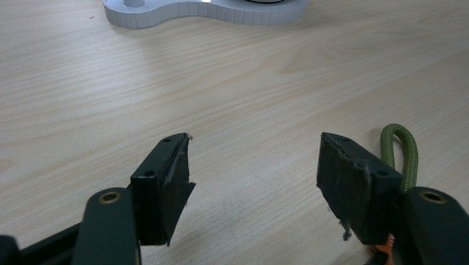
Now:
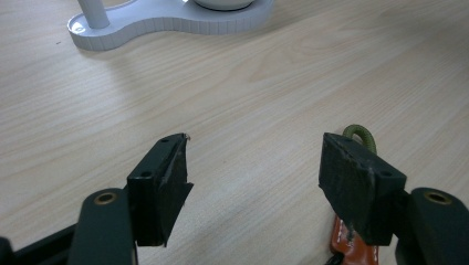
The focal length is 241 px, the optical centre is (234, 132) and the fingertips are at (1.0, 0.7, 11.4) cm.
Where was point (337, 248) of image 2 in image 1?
[381, 248]
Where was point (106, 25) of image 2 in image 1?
[141, 5]
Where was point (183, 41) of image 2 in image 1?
[216, 28]
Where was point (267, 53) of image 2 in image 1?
[300, 47]
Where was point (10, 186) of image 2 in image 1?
[37, 148]
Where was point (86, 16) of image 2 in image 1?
out of view
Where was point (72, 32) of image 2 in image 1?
[107, 7]
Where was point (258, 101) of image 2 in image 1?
[292, 92]
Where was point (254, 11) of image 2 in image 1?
[289, 6]
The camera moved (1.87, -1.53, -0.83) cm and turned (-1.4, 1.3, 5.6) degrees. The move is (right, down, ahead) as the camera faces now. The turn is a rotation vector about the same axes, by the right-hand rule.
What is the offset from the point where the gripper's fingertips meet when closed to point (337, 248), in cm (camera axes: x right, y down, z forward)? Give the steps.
Same point in image 1: (381, 248)
Lens distortion: small
With the camera's turn undone = (381, 248) rotated by (1.4, -1.3, -5.6) degrees = (382, 225)
Shift in x = 382 - 337 = 45 px
Pixels from centre = 382 - 234 = 148 px
Depth = (focal length · move right - pixels from centre · move ahead) / shift = (241 · 1.87 - 148 · (-0.83)) / 45 = (450.67 - (-122.84)) / 45 = 573.51 / 45 = 12.7 cm
Right of the camera = (x - centre x) · depth / focal length = (337 - 234) · 12.7 / 241 = 5.4 cm
Down from the camera = (y - centre y) · depth / focal length = (248 - 132) · 12.7 / 241 = 6.1 cm
From the fingertips = (right, down, depth) - fingertips = (5.4, 6.1, 12.7) - (1.0, 0.7, 11.4) = (4.4, 5.4, 1.3) cm
Between the fingers? no
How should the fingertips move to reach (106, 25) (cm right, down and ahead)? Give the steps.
Same point in image 1: (141, 5)
Lens distortion: small
With the camera's turn undone = (141, 5) rotated by (1.4, -1.3, -5.6) degrees = (121, 6)
Shift in y = 6 - 25 = -19 px
Pixels from centre = 6 - 132 = -126 px
Depth = (focal length · move down - pixels from centre · move ahead) / shift = (241 · (-1.53) - (-126) · (-0.83)) / (-19) = (-368.73 - 104.58) / (-19) = -473.31 / (-19) = 24.9 cm
Right of the camera ≈ -13.4 cm
Down from the camera ≈ -11.2 cm
From the fingertips = (right, down, depth) - fingertips = (-13.4, -11.2, 24.9) - (1.0, 0.7, 11.4) = (-14.4, -11.9, 13.5) cm
Between the fingers? no
